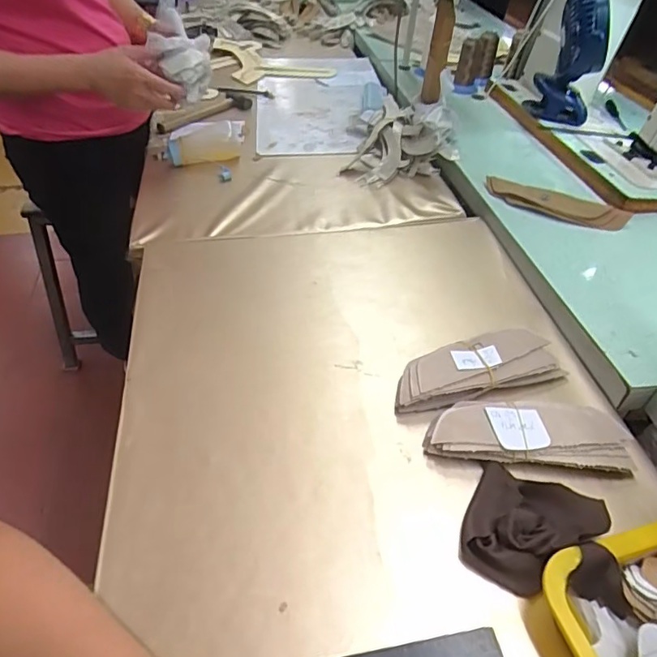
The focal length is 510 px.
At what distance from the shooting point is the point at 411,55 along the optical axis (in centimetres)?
123.4

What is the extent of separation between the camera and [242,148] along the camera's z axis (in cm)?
96.4

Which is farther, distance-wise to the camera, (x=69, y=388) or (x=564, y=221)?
(x=69, y=388)

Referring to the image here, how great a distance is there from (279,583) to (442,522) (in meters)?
0.15

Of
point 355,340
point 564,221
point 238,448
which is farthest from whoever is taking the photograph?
point 564,221

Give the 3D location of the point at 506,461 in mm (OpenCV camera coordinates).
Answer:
(171, 128, 493)

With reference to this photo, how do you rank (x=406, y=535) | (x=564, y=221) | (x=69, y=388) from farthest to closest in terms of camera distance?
(x=69, y=388)
(x=564, y=221)
(x=406, y=535)

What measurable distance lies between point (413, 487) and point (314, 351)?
19.6cm

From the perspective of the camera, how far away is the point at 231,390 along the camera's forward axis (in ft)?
1.84

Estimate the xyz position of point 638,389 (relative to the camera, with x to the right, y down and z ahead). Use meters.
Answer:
(0.329, 0.065, 0.544)

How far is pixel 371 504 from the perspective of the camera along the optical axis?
0.47m

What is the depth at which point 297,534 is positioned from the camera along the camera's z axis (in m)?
0.45

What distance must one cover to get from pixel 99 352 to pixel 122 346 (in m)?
0.25

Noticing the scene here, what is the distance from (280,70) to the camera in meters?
1.28

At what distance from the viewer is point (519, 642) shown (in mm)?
402

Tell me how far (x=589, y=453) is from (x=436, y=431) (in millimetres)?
145

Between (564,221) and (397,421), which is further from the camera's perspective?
(564,221)

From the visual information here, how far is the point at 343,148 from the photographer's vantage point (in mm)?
978

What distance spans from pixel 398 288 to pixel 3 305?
155.3 centimetres

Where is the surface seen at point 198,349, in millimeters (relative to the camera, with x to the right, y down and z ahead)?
(-154, 25, 607)

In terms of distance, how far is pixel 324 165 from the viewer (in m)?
0.93

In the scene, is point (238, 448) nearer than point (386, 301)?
Yes

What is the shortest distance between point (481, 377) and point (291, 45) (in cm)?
130.0
